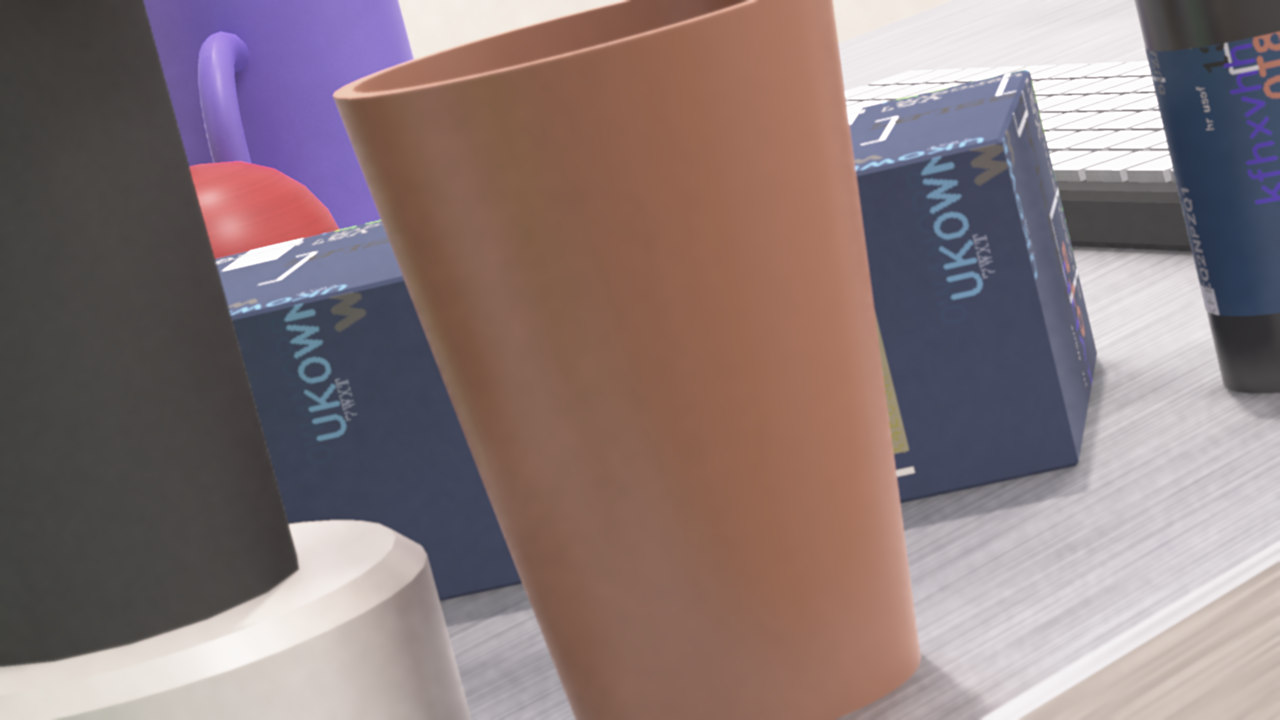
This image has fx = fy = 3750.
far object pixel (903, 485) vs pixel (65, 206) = pixel (903, 485)
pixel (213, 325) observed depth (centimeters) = 56.7
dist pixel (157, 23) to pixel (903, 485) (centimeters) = 42.4
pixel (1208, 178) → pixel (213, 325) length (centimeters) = 20.8
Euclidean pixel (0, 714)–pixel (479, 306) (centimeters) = 9.1
